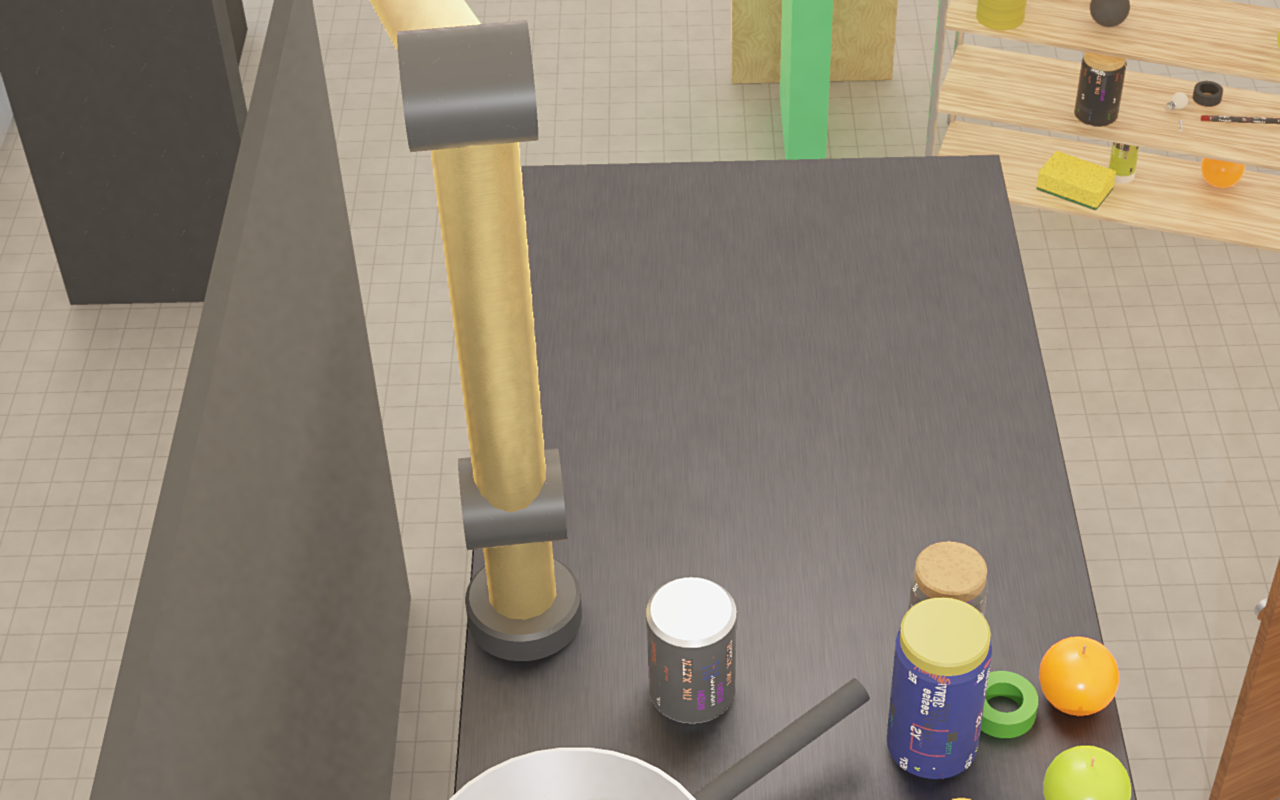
From the viewpoint of this photo, the can at pixel [691, 649] is 5.4 feet away.
Of the pair the point at [210, 520] and the point at [330, 399], the one farther out is the point at [330, 399].
The direct distance between the jar at pixel [938, 688] and the can at pixel [691, 649] works out to 0.7 feet.
